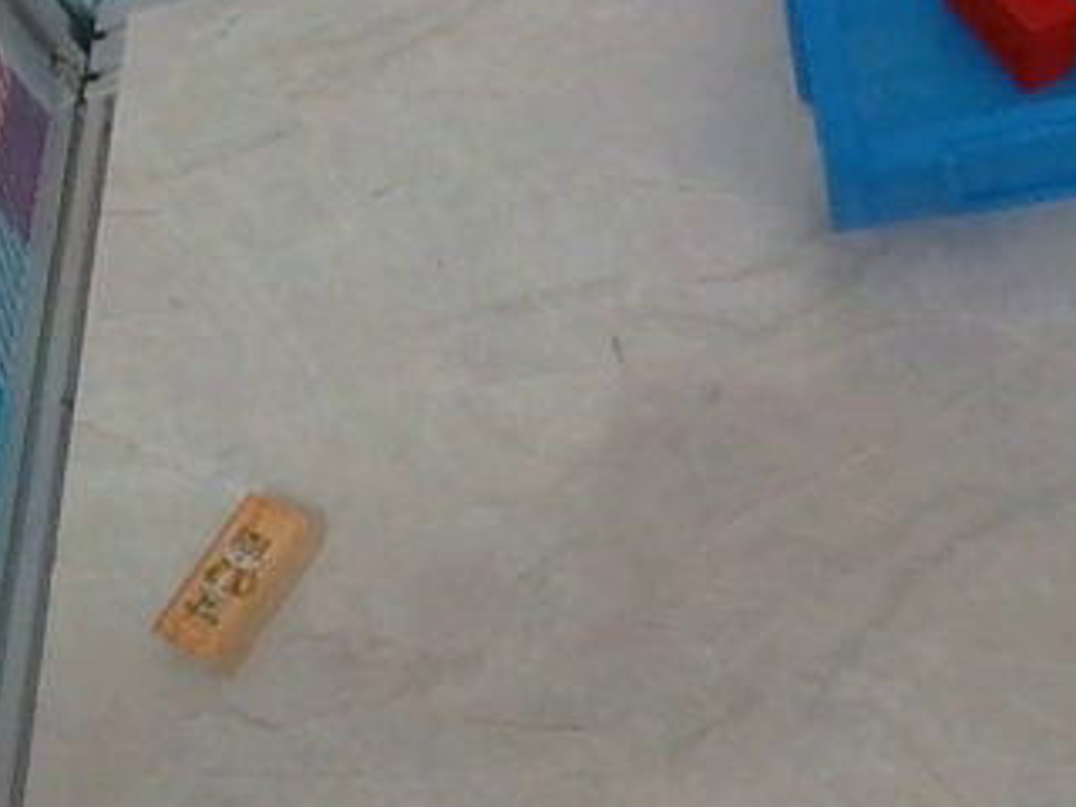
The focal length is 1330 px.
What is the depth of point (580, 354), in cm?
48.5
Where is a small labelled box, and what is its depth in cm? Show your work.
Position in the image: (263, 546)
Edge pixels: (191, 653), (290, 509)
Size in pixels = √((290 - 191)² + (653 - 509)²) = 175 px
Physical size ≈ 5.9 cm
Depth = focal length × physical size / size in pixels = 1330 × 5.9 / 175 = 44.8 cm
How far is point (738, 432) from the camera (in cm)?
45.4
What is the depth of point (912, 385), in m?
0.45
